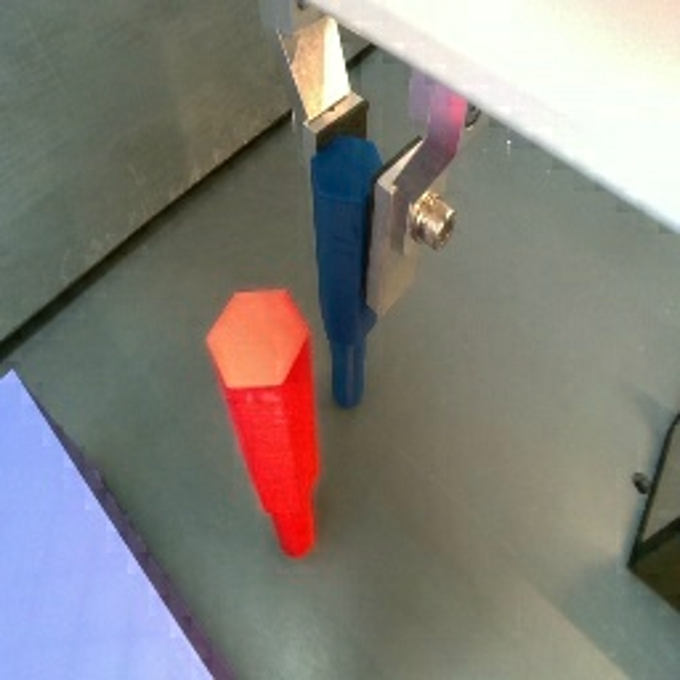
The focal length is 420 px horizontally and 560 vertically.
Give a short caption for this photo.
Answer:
A robot gripper holds a blue peg beside a red one over a grey surface.
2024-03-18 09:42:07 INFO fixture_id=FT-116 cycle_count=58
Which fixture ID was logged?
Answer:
The logged fixture ID is FT-116.
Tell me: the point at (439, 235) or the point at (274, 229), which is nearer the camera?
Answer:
the point at (439, 235)
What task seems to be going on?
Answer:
A gripper seems to be picking up or placing a blue hexagonal peg.
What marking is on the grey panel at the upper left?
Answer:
Faint scratches and scuffs
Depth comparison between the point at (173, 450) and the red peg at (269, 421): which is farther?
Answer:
the point at (173, 450)
